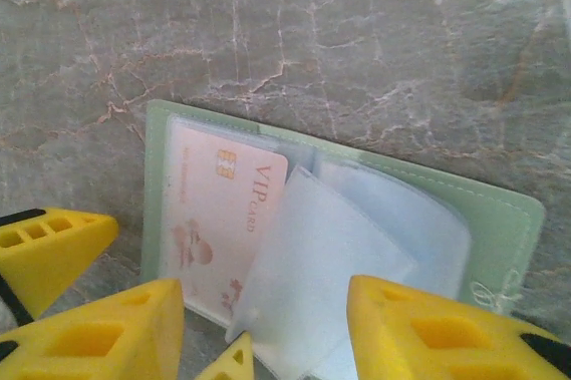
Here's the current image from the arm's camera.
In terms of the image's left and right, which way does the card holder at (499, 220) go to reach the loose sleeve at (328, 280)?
left
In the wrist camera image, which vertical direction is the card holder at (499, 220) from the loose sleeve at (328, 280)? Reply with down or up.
up
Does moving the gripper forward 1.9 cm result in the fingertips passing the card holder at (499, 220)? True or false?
false
